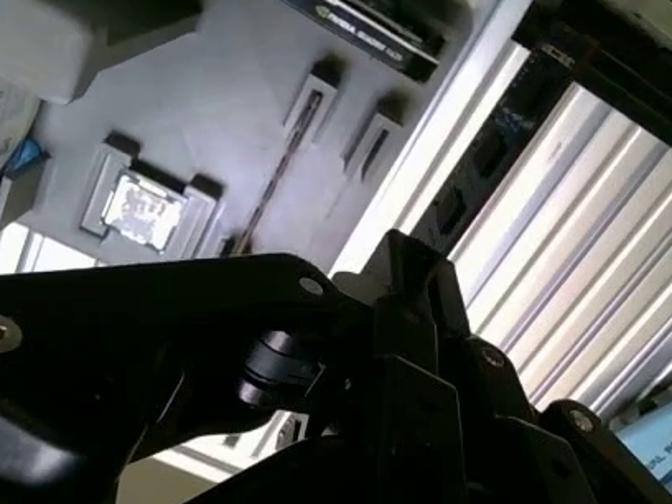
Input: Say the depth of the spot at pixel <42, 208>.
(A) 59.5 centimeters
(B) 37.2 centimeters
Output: B
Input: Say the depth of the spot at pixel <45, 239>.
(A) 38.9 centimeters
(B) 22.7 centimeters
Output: A
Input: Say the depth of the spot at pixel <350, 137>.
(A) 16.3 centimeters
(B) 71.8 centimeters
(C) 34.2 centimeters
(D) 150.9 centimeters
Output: C
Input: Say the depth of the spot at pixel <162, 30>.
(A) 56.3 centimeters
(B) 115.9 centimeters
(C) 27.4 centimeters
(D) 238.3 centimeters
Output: C
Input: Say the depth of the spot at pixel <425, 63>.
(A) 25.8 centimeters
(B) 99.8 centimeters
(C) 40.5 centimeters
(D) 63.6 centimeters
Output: A
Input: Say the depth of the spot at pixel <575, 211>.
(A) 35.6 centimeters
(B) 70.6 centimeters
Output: A
